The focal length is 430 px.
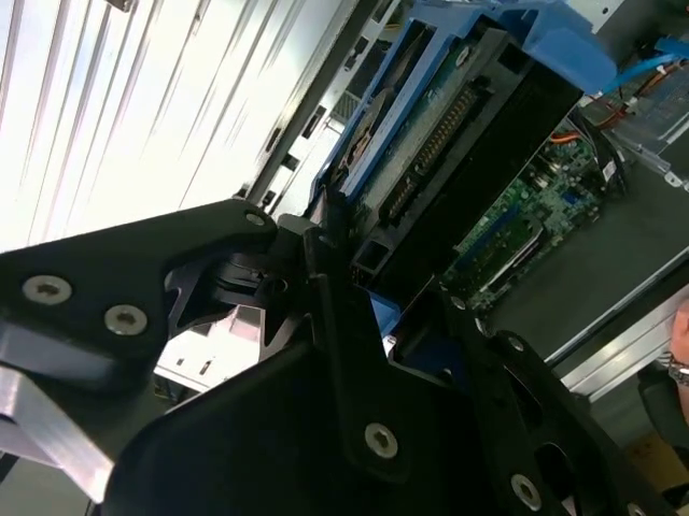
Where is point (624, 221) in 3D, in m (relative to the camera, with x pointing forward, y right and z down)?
(0.446, 0.298, -0.035)

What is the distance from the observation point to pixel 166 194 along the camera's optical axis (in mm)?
531

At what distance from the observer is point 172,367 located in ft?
2.287

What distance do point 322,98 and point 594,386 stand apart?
661 millimetres

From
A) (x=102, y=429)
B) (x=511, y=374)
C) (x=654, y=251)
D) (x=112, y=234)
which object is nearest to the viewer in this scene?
(x=102, y=429)

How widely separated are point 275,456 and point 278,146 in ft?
0.919

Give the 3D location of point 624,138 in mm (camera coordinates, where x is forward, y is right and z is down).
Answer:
(379, 253, -105)

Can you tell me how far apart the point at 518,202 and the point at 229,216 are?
1.511 ft

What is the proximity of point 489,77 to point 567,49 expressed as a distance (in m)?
0.017

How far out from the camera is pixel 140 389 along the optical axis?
0.228ft

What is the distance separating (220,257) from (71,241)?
0.031 m

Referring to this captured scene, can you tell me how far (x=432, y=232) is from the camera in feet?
0.383

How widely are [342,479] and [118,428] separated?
3.5 centimetres

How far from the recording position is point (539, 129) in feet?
0.331

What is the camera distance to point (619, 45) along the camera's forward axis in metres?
0.406

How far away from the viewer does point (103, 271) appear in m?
0.076

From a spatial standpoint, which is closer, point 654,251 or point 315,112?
point 315,112

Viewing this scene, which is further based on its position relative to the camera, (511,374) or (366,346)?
(511,374)

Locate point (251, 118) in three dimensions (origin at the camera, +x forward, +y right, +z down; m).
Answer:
(0.478, -0.103, -0.153)

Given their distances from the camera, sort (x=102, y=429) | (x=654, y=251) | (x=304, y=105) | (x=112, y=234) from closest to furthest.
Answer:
(x=102, y=429) → (x=112, y=234) → (x=304, y=105) → (x=654, y=251)

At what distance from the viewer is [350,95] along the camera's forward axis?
0.308m

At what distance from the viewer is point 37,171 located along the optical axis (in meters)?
0.520

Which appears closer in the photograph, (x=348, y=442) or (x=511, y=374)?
(x=348, y=442)
